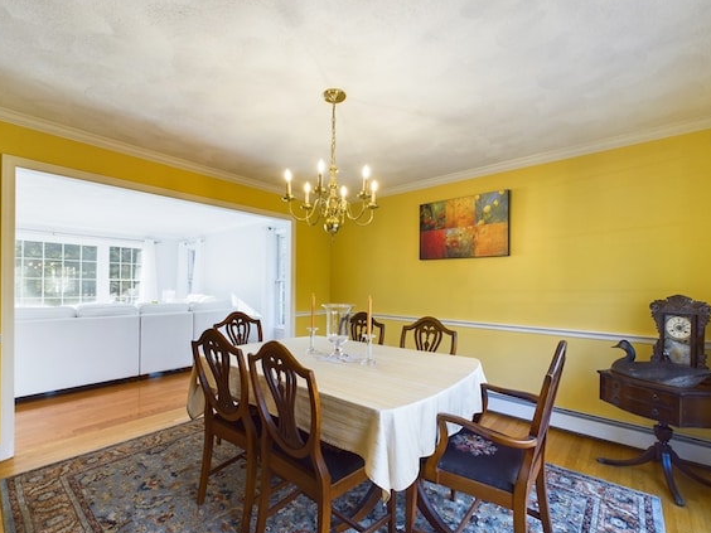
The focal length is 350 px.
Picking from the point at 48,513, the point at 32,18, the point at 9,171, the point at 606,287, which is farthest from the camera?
the point at 606,287

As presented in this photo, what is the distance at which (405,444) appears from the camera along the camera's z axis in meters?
1.44

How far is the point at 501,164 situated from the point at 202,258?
6.82 metres

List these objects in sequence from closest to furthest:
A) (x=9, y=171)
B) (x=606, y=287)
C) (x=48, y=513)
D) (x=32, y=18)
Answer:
(x=32, y=18) → (x=48, y=513) → (x=9, y=171) → (x=606, y=287)

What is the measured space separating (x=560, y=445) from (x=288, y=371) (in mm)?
2587

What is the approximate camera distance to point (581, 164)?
10.1ft

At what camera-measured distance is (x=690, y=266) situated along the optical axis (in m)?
2.63

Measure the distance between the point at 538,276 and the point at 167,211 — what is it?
17.2ft

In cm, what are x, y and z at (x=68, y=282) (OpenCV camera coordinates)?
(-591, 33, 708)

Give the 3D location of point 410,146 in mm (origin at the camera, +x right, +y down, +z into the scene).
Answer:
(473, -1048, 3042)

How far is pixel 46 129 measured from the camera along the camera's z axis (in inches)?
101

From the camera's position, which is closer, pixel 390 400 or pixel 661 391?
pixel 390 400

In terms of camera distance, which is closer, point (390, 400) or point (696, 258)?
point (390, 400)

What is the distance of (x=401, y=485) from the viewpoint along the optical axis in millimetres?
1394

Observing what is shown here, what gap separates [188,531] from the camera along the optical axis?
180 centimetres

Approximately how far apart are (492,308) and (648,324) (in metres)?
1.20

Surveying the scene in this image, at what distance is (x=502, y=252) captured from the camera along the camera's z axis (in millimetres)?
3492

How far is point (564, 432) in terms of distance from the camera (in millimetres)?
3137

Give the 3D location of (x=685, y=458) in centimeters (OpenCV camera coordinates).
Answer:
(236, 137, 262)

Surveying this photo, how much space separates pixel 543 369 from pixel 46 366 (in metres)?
5.09

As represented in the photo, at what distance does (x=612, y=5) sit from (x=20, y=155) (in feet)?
12.1

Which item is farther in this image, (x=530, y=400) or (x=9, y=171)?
(x=9, y=171)

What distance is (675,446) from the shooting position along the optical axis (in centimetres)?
266
